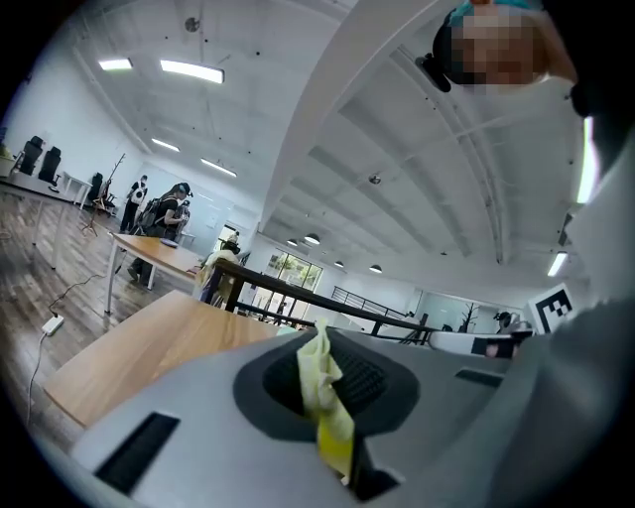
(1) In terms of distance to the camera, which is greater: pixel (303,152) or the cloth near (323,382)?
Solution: Pixel (303,152)
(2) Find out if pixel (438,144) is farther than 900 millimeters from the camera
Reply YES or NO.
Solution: YES
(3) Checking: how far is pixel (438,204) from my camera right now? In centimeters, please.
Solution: About 267.8 centimeters
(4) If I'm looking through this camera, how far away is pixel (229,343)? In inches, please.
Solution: About 19.9 inches
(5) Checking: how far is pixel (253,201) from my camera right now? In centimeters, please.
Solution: About 463.8 centimeters
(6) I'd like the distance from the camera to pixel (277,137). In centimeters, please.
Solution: About 279.4 centimeters
